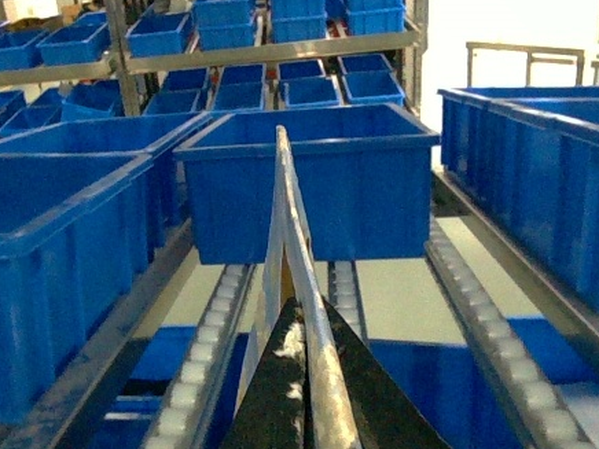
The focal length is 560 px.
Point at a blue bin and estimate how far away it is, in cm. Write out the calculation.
Location: (386, 202)
Edges: (190, 191), (430, 179)
Apparent size = √((430 - 190)² + (191 - 179)²) = 240 px
Real size ≈ 31.9 cm
Distance from the camera = focal length × real size / apparent size = 560 × 31.9 / 240 = 74.4 cm
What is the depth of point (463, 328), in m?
0.595
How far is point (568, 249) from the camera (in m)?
0.552
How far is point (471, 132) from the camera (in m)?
0.859
